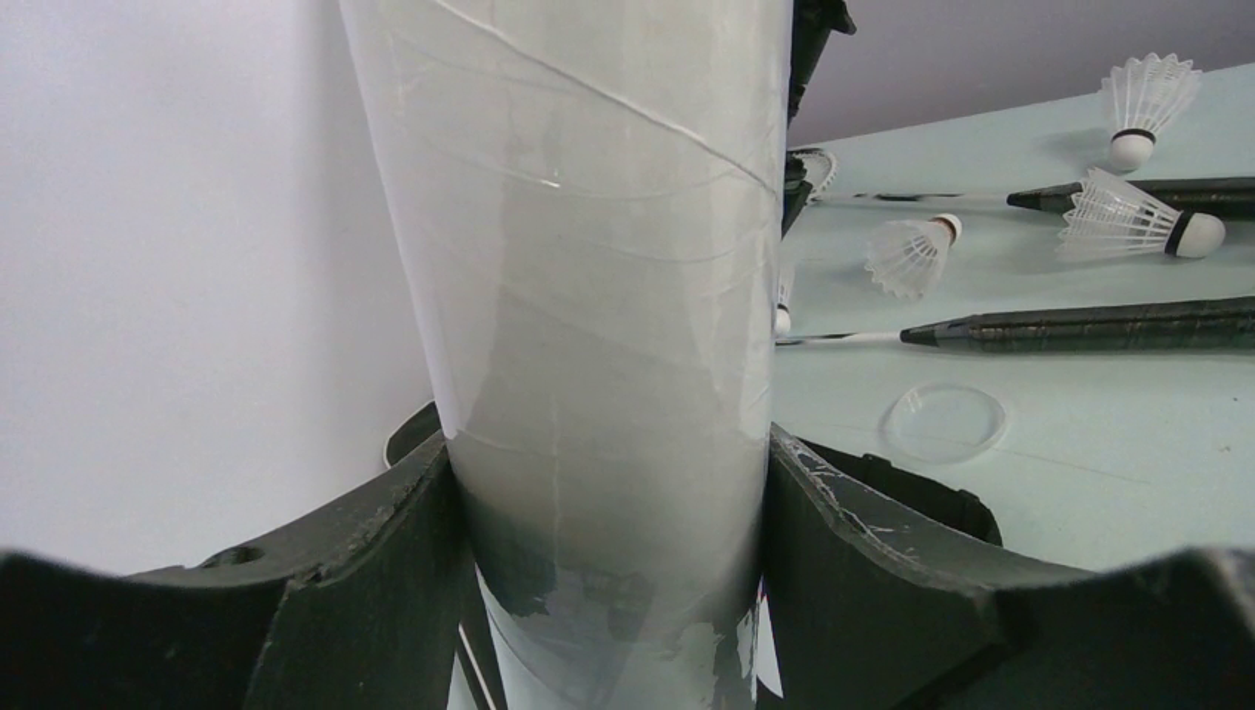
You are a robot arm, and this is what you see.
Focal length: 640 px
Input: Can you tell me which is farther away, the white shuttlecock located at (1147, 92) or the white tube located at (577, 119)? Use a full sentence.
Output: Between the white shuttlecock located at (1147, 92) and the white tube located at (577, 119), the one lying at greater depth is the white shuttlecock.
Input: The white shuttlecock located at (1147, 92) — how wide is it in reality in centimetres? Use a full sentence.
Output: A gripper closing on the white shuttlecock located at (1147, 92) needs an opening of about 5.9 cm.
